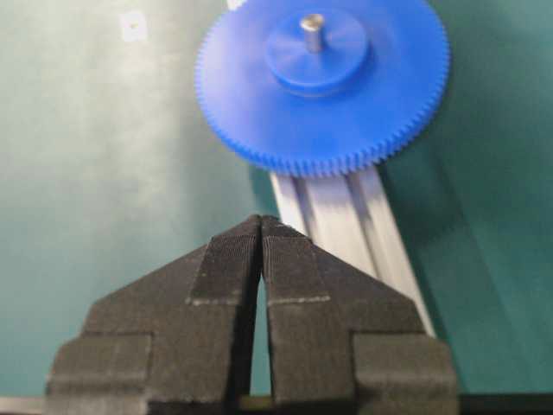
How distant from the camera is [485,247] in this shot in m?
0.306

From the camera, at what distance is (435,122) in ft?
1.141

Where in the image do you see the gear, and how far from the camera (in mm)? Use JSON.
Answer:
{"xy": [321, 82], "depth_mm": 303}

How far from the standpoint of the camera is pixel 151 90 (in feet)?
1.317

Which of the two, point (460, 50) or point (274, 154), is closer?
point (274, 154)

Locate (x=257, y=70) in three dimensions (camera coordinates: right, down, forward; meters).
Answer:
(-0.009, -0.084, 0.326)

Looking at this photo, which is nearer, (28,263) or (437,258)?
(437,258)

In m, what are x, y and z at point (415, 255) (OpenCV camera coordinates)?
(0.079, 0.022, 0.311)

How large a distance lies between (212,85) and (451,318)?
18.5cm

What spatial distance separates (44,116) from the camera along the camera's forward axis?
0.408m

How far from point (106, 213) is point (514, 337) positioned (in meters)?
0.249

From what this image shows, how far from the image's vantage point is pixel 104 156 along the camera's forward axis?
0.381 m

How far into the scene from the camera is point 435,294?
0.983 feet

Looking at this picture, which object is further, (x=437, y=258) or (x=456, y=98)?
(x=456, y=98)

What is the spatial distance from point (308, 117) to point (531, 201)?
5.27 inches

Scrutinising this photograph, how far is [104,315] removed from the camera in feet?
0.309

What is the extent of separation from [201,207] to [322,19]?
5.21 inches

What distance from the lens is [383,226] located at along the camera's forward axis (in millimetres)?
295
